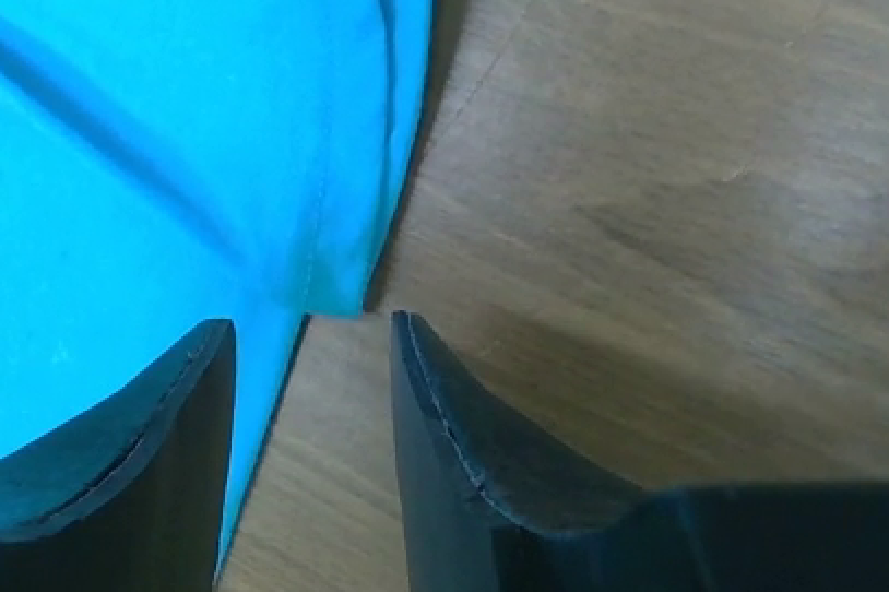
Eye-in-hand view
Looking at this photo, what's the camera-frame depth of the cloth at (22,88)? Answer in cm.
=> 20.9
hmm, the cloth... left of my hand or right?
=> left
